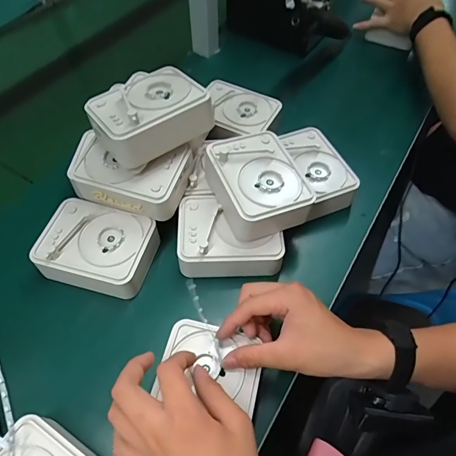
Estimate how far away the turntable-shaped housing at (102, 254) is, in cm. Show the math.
Edge pixels: (41, 233), (151, 263)
Actual size ~ 13.9 cm
Size in the image = sqrt((151 - 41)**2 + (263 - 233)**2) = 114 px
Focal length ~ 370 px
Depth = focal length * actual size / size in the image = 370 * 13.9 / 114 = 45.1 cm
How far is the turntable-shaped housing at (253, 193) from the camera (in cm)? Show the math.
Edge pixels: (236, 136), (283, 230)
Actual size ~ 12.8 cm
Size in the image = sqrt((283 - 236)**2 + (230 - 136)**2) = 105 px
Depth = focal length * actual size / size in the image = 370 * 12.8 / 105 = 45.1 cm
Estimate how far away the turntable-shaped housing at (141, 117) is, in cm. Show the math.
Edge pixels: (99, 141), (205, 88)
Actual size ~ 13.8 cm
Size in the image = sqrt((205 - 99)**2 + (141 - 88)**2) = 119 px
Depth = focal length * actual size / size in the image = 370 * 13.8 / 119 = 42.9 cm
